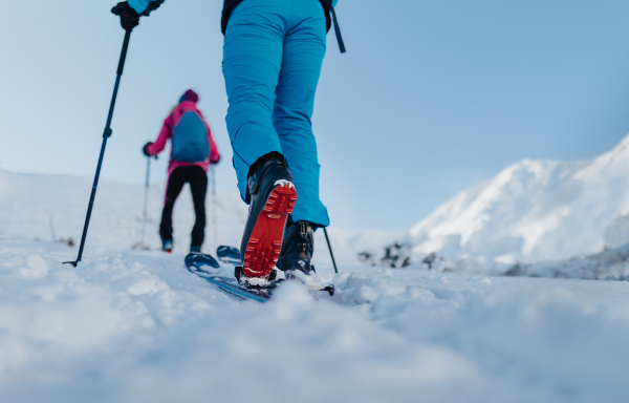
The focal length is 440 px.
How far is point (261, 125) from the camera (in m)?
1.39
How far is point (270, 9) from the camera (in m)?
1.49
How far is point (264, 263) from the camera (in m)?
1.39
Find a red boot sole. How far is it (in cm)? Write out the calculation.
Location: (268, 232)
Opposite edges: (252, 276), (287, 182)
Size in the image = √((287 − 252)² + (276 − 182)²) = 100 px
True size ≈ 30.6 cm
Depth = focal length × true size / size in the image = 440 × 30.6 / 100 = 134.6 cm
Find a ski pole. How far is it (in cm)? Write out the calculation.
Location: (102, 147)
Opposite edges: (74, 267), (129, 29)
Size in the image = √((129 − 74)² + (267 − 29)²) = 244 px
True size ≈ 111.5 cm
Depth = focal length × true size / size in the image = 440 × 111.5 / 244 = 201.1 cm
